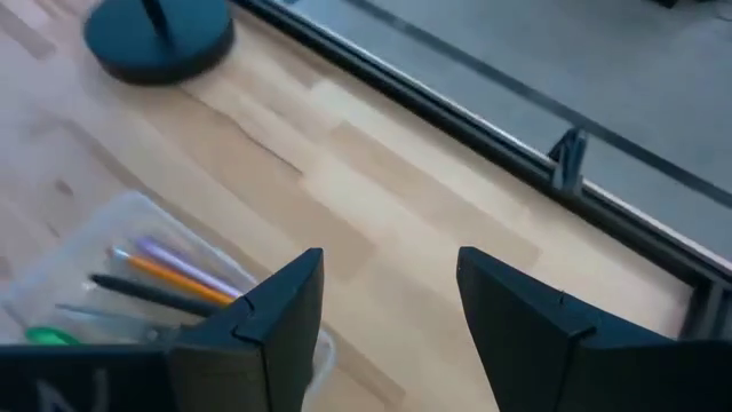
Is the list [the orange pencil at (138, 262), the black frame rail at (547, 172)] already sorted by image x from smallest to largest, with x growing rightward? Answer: yes
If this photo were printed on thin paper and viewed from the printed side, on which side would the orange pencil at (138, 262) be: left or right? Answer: left
